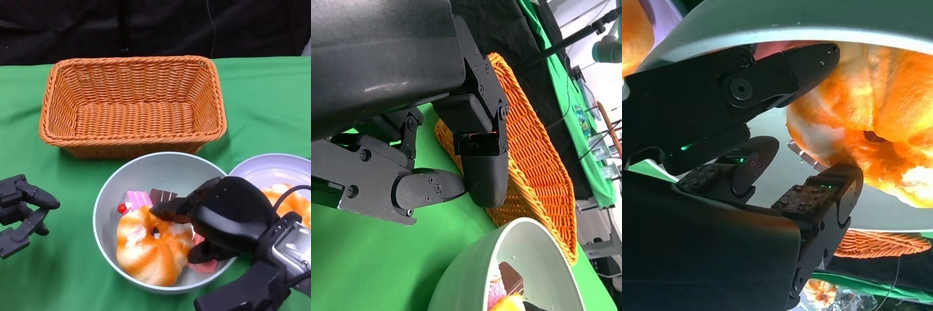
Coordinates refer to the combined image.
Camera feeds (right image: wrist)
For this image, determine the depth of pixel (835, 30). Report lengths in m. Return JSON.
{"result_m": 0.061}
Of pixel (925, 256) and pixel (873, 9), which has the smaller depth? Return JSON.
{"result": "pixel (873, 9)"}
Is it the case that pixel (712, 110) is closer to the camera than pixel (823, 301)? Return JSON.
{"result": true}
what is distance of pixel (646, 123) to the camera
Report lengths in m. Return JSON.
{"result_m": 0.069}
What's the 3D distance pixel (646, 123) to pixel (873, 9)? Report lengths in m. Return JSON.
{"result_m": 0.059}
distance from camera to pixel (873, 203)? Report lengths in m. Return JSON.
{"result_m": 0.191}
